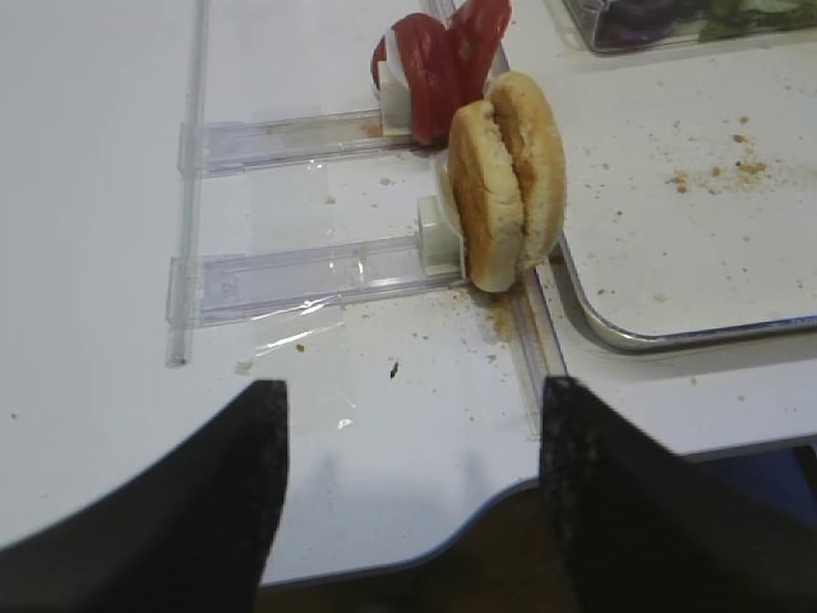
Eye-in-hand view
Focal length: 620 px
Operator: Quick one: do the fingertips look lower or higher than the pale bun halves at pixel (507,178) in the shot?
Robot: lower
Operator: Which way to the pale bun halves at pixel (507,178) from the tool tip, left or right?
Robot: right
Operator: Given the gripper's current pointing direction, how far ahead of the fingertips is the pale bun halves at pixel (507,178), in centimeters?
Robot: 14.8
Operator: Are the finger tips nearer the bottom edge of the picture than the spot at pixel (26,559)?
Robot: no
